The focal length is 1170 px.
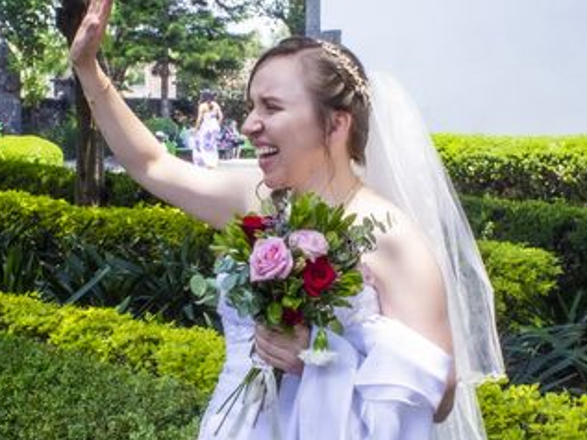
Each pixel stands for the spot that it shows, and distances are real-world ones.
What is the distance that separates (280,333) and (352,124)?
53 cm

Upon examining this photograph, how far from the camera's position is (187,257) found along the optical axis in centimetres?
714

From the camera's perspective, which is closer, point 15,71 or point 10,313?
point 10,313

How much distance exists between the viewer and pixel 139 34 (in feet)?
117

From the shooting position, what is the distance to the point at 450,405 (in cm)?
241

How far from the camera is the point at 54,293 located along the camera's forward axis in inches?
269

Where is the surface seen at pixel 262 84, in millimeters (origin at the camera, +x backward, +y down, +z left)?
(-2498, -291, 67)

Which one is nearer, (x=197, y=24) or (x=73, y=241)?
(x=73, y=241)

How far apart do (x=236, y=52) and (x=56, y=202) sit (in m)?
28.5

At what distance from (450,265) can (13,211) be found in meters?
6.41

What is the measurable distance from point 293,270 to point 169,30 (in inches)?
1332

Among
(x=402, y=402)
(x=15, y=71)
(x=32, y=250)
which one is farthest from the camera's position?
(x=15, y=71)

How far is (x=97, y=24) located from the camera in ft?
9.11

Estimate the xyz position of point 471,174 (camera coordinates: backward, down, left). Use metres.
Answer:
(-12.79, -0.49, -1.94)

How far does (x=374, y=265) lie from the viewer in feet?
7.88

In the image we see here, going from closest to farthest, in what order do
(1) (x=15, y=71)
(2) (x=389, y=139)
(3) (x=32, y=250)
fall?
(2) (x=389, y=139) → (3) (x=32, y=250) → (1) (x=15, y=71)

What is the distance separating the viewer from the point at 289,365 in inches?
91.9

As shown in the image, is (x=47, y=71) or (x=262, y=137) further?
(x=47, y=71)

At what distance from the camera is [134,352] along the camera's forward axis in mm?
4795

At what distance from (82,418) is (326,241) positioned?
1.75 meters

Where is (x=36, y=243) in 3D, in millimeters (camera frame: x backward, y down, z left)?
(-8313, 166, 1841)

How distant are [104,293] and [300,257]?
4524mm

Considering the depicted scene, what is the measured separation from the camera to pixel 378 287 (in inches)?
94.3
